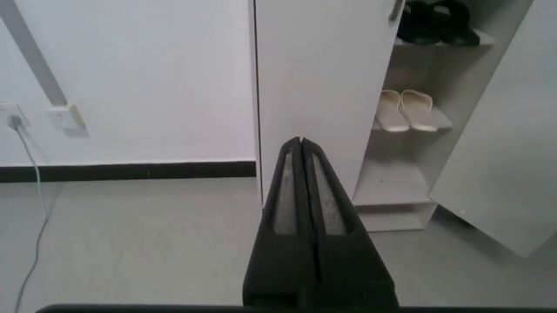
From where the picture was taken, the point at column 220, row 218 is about 865 mm away.
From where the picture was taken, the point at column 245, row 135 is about 892 mm away.
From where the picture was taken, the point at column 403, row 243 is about 822 mm away.
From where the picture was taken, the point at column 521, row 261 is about 788 mm away.
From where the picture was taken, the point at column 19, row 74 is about 730 mm away.
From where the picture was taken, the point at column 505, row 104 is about 545 mm away.
